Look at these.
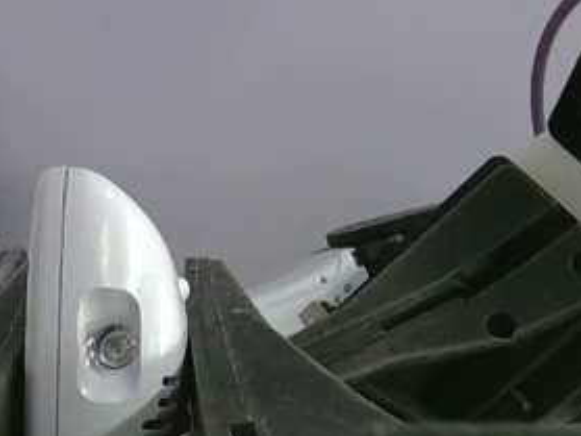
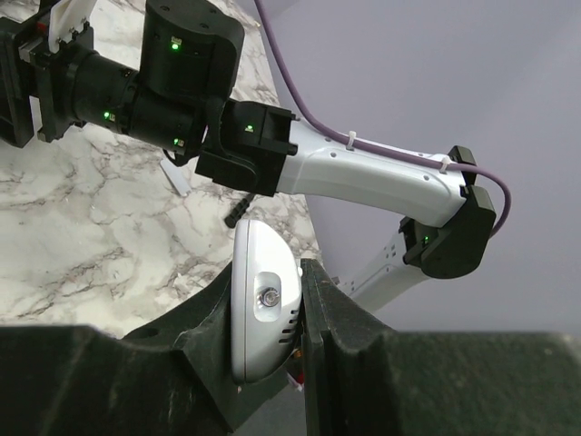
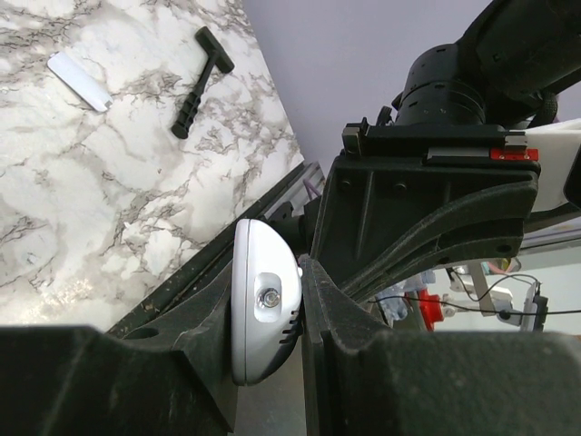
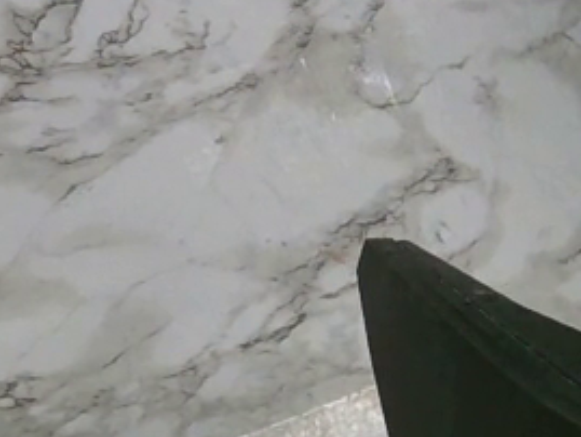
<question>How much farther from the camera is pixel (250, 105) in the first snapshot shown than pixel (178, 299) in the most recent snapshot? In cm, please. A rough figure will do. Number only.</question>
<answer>47</answer>
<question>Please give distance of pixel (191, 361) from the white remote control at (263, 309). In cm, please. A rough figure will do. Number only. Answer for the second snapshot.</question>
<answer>3</answer>
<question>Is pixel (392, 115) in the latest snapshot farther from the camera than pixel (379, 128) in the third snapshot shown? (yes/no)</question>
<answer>yes</answer>
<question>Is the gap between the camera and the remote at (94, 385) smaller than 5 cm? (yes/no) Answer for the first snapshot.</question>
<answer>no</answer>
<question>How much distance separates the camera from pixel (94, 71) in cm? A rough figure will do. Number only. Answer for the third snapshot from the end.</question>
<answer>28</answer>
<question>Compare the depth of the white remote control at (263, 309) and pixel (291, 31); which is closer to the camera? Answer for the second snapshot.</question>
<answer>white remote control at (263, 309)</answer>
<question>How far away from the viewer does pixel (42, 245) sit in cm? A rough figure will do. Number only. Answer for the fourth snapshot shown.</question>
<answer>32</answer>
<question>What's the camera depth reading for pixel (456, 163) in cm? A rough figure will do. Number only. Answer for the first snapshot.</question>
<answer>83</answer>
